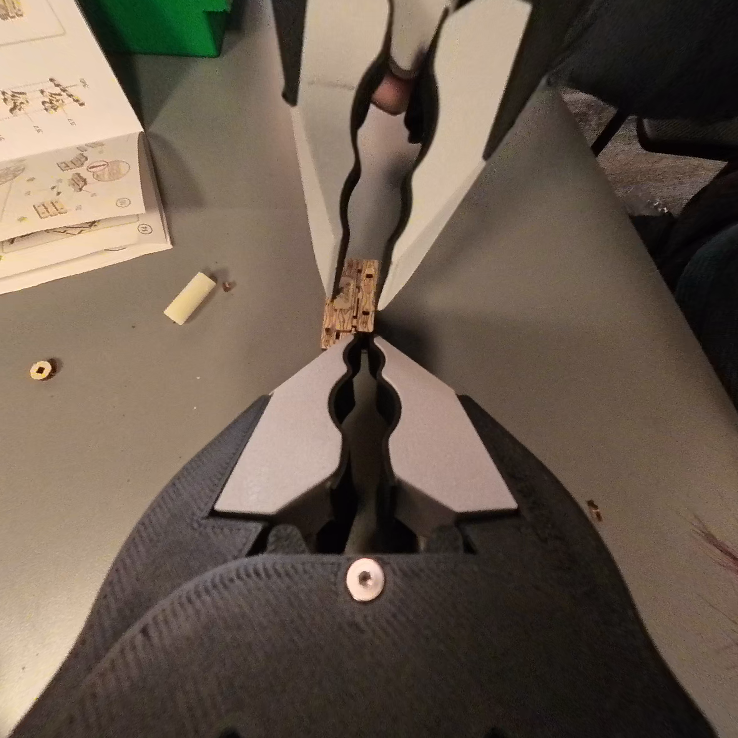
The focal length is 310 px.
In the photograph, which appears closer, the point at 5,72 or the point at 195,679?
the point at 195,679

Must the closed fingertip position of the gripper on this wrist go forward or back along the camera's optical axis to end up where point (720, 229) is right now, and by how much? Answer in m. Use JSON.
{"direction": "forward", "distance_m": 0.105}

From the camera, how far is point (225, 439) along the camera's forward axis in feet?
0.264

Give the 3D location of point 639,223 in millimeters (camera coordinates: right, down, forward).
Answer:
(293, -158, 336)

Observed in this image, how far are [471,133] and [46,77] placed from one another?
0.228 m

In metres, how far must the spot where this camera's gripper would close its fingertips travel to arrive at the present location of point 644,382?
0.142

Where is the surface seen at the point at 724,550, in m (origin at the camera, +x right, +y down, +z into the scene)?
(0.156, 0.080, 0.136)

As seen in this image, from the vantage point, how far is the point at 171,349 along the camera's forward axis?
15.3 centimetres

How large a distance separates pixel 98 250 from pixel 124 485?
4.65 inches

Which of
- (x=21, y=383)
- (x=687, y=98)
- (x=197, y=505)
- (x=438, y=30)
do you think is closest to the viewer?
(x=197, y=505)

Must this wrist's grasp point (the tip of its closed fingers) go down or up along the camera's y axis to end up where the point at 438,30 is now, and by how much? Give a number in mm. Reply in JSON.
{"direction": "up", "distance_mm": 89}

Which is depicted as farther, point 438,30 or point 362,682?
point 438,30

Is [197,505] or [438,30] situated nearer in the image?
[197,505]

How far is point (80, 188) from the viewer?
15.5 cm

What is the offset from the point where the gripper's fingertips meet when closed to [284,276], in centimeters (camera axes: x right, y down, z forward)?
(-4.6, -3.5, 1.5)

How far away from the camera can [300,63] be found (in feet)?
0.319

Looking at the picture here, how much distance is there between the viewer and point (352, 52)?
97 mm

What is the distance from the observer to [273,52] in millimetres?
217

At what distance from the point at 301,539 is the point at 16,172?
0.245 metres

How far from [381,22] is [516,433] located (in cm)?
16.1

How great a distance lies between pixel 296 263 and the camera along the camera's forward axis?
17.0cm

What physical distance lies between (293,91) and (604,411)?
186mm

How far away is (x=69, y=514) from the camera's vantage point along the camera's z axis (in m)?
0.131

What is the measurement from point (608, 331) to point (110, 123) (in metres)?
0.309

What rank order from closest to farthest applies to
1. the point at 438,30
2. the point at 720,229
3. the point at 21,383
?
the point at 438,30
the point at 21,383
the point at 720,229

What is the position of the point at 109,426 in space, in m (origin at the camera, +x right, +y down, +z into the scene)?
(-0.119, 0.026, 0.142)

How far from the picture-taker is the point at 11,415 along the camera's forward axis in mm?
141
